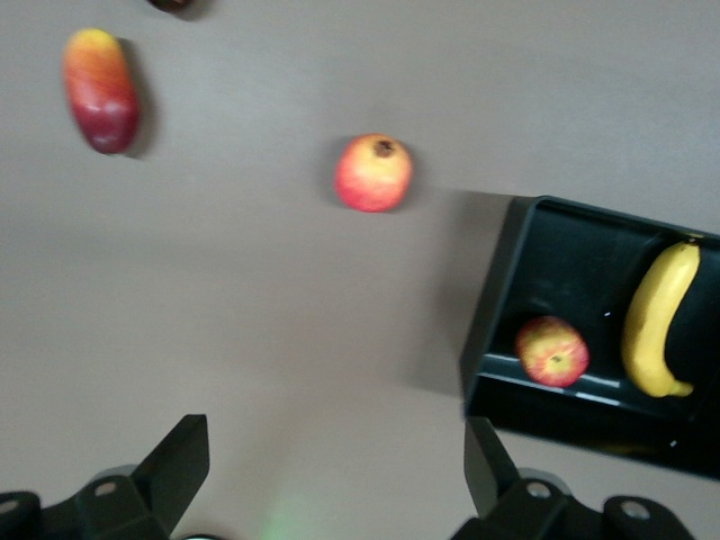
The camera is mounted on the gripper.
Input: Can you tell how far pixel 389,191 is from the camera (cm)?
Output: 42.4
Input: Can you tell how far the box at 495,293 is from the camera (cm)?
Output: 44.0
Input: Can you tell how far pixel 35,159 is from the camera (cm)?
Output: 51.1
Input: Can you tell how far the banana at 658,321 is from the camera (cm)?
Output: 46.8
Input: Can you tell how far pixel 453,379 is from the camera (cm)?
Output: 55.1
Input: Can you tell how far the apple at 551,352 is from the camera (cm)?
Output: 45.9
